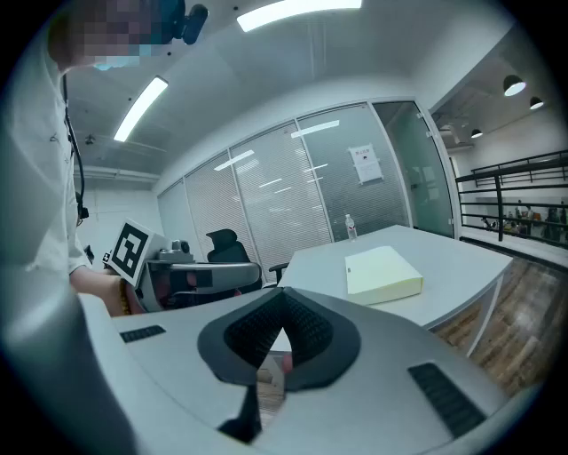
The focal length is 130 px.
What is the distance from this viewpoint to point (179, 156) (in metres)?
2.038

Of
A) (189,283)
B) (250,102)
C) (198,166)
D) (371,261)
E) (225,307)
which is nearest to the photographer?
(225,307)

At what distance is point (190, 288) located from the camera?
0.126 metres

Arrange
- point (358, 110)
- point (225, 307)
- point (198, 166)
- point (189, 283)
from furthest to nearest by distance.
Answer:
1. point (198, 166)
2. point (358, 110)
3. point (189, 283)
4. point (225, 307)

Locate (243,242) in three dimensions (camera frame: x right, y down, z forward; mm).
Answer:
(-616, 249, 1906)

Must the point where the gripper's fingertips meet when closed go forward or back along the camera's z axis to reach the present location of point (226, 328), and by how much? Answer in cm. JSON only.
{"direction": "back", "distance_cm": 5.3}

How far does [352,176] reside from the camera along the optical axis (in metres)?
1.514

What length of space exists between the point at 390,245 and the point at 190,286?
3.138 feet

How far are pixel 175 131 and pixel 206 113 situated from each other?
2.903 feet

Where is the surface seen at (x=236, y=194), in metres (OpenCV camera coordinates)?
(-0.712, -0.451, 1.853)

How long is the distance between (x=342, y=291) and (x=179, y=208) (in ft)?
9.356

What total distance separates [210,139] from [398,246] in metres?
2.763

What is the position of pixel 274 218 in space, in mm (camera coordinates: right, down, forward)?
(-145, -94, 1775)

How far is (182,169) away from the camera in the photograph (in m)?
2.049

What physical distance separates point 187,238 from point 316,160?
253.6cm

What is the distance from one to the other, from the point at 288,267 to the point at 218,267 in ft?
2.628

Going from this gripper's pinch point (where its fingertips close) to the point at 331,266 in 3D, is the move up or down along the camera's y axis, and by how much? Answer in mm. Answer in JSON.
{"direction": "down", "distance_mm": 183}

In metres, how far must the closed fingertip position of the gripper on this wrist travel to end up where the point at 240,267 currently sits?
0.065

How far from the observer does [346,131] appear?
1.451m

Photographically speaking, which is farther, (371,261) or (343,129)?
(343,129)

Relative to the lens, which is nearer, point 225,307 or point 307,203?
point 225,307

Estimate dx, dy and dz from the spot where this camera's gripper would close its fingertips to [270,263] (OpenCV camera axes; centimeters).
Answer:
(-21.2, 49.4, 175.6)

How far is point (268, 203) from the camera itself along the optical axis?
1.772m

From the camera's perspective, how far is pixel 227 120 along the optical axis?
1765 millimetres

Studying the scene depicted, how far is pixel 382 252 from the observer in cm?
53.7

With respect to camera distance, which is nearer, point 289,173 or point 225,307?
point 225,307

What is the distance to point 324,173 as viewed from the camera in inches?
62.38
